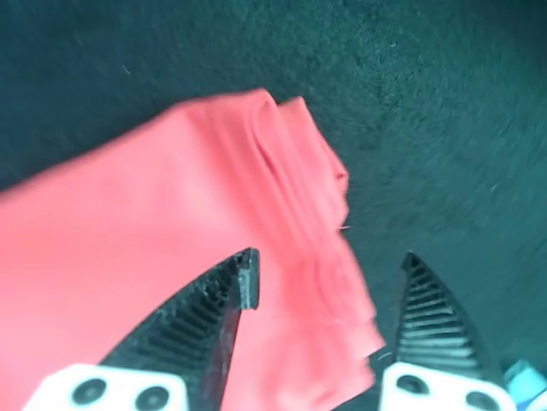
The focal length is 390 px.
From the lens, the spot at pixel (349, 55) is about 0.19 metres away.
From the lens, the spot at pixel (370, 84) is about 0.19 metres away.
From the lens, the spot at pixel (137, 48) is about 0.18 metres away.
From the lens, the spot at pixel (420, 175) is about 0.20 metres away.
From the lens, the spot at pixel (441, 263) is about 0.21 metres away.
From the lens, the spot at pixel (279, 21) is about 0.18 metres away.
